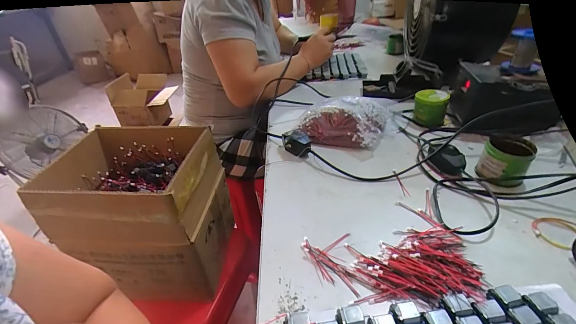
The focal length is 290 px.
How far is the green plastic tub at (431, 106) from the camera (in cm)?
55.0
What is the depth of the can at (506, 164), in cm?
40.1
